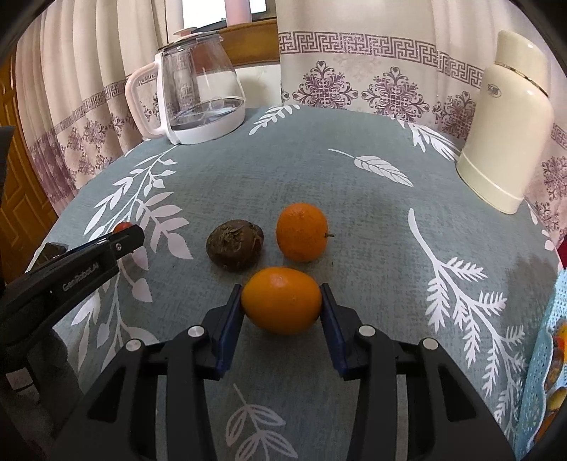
Farther one, the brown wrinkled round fruit at pixel column 235, row 244 or pixel column 139, row 138?
Pixel column 139, row 138.
Farther one, the tabletop at pixel column 319, row 170 or the smooth orange citrus fruit at pixel column 281, row 301?
The tabletop.
Farther one, pixel column 150, row 352 or pixel column 194, row 75?
Pixel column 194, row 75.
Farther one, pixel column 425, row 246 or pixel column 406, row 348?
Pixel column 425, row 246.
